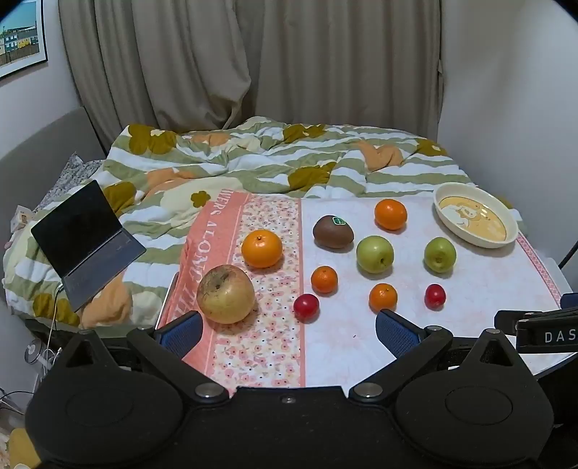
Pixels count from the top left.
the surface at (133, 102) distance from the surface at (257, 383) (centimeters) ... 162.3
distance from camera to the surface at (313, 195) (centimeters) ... 76.4
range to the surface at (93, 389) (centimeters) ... 5.0
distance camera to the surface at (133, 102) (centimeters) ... 119.6
